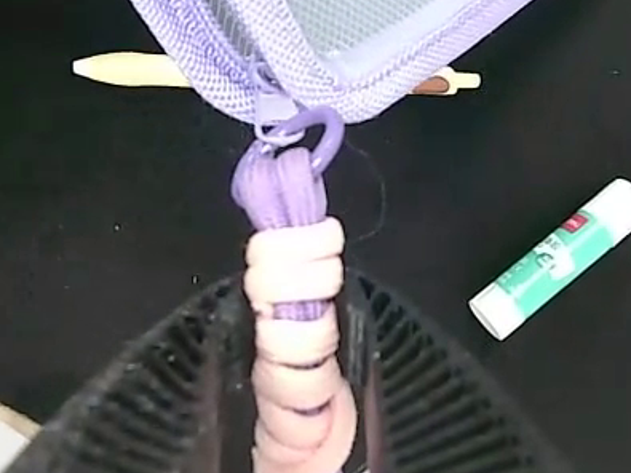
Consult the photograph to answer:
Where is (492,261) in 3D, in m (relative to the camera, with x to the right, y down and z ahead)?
(0.074, 0.010, 0.300)

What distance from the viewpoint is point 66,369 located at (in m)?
0.264

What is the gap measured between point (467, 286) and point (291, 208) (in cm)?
19.3

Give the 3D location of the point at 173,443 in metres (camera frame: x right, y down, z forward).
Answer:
(-0.018, 0.027, 0.096)

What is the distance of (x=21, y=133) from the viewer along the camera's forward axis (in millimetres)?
246

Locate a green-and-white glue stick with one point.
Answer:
(561, 258)

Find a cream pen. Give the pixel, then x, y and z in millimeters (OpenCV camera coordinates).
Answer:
(122, 69), at (-66, -57, 247)

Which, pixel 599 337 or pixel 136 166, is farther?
pixel 599 337

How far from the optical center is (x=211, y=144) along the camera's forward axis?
0.262 metres

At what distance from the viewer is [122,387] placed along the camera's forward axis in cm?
10.2

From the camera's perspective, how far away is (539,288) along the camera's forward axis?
0.963 feet

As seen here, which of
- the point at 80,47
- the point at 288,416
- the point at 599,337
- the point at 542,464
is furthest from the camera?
the point at 599,337

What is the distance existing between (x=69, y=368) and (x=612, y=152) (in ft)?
0.767

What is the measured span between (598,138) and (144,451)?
26.2 cm

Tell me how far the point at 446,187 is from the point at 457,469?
0.678 ft

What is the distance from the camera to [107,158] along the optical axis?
254mm

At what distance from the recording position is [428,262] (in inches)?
11.54

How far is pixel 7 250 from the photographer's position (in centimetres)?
25.2

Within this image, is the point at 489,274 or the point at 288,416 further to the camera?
the point at 489,274
